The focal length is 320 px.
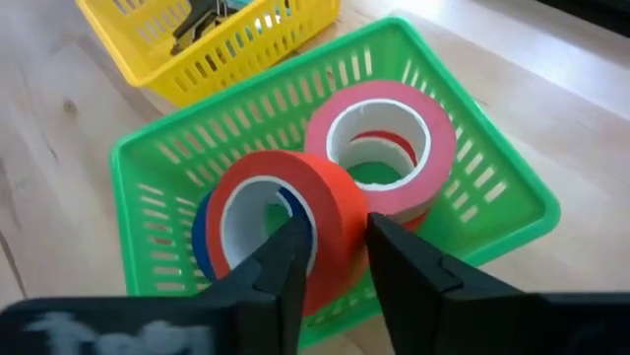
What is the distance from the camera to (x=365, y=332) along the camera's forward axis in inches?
6.01

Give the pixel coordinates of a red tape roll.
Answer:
(285,213)

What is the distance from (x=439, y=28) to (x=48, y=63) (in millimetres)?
322

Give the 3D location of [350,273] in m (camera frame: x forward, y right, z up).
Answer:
(0.097, 0.011, -0.029)

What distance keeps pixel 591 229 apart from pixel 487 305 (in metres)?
0.149

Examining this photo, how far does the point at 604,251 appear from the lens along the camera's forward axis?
0.149 m

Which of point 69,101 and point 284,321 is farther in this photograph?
point 69,101

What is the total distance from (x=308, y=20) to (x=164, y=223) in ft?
0.507

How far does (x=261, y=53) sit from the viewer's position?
20.5 centimetres

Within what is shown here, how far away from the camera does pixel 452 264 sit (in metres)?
0.072

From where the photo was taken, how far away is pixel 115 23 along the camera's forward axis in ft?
0.729

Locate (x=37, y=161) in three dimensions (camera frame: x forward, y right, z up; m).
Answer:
(0.232, -0.201, 0.011)

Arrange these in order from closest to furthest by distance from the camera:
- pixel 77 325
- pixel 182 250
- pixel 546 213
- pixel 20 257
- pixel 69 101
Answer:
pixel 77 325
pixel 546 213
pixel 182 250
pixel 20 257
pixel 69 101

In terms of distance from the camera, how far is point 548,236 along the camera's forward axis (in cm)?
15.6

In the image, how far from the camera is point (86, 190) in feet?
0.703

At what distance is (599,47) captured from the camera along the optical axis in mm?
190

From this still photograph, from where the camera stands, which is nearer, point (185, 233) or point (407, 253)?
point (407, 253)

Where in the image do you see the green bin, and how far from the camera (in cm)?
(492, 213), 13.8 cm

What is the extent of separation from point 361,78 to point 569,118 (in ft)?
0.389
